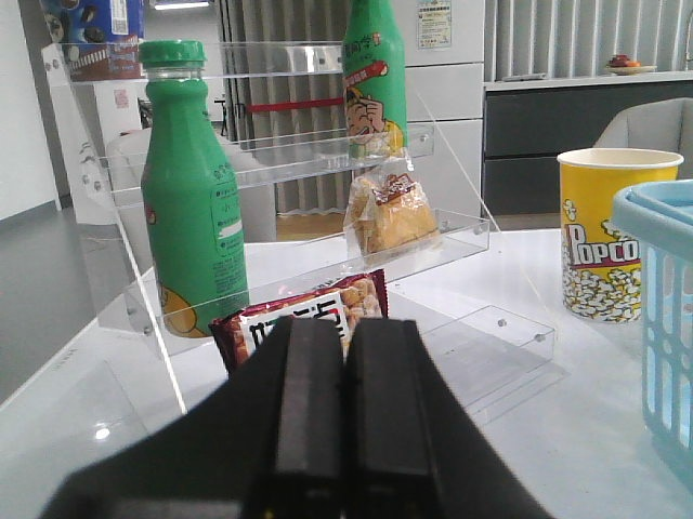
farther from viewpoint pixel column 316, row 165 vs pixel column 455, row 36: pixel column 455, row 36
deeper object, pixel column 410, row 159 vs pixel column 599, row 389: pixel column 410, row 159
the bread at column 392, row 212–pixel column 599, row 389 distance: 9.4 inches
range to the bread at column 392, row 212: 18.9 inches
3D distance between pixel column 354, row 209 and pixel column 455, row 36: 128.1 inches
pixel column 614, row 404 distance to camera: 17.6 inches
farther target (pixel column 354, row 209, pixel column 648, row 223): pixel column 354, row 209
